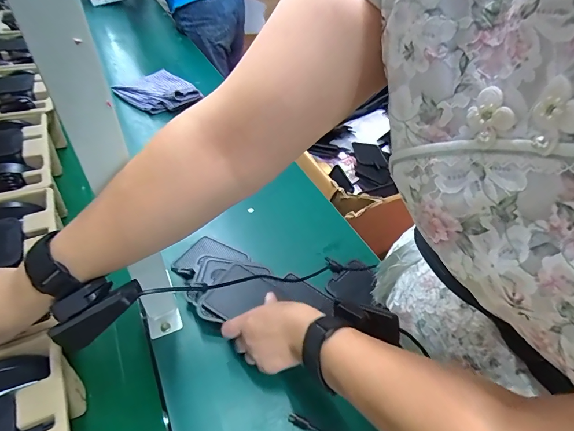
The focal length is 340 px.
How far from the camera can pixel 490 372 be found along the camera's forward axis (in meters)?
0.266

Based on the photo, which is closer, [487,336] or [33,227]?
[487,336]

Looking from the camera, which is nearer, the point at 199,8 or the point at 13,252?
the point at 13,252

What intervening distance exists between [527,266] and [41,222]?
489mm

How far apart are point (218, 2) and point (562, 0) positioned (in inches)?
50.25

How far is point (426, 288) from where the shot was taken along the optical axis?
32.6cm

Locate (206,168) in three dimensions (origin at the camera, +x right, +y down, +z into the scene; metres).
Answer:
(-0.058, -0.034, 0.242)

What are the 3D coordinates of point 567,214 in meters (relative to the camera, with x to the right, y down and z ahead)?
(0.126, 0.000, 0.151)

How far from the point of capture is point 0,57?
75.9cm

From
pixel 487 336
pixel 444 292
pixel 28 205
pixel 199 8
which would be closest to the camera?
pixel 487 336

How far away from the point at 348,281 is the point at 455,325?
0.216 metres

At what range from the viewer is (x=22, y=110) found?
0.596 meters

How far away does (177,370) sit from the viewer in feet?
1.304

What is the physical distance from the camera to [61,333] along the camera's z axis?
0.266m

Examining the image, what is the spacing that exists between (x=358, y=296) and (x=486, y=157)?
0.345m

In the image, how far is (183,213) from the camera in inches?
10.22

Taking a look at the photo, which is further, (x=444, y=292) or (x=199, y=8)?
(x=199, y=8)

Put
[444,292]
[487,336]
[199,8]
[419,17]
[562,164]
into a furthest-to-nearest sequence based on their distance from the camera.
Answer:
1. [199,8]
2. [444,292]
3. [487,336]
4. [419,17]
5. [562,164]

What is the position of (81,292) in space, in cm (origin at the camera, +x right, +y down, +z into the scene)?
(-15.9, 6.0, 26.2)

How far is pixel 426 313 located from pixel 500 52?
0.767ft

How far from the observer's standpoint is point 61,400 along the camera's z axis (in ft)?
0.926

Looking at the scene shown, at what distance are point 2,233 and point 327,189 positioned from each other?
0.496 m

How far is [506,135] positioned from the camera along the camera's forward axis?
16.6 centimetres
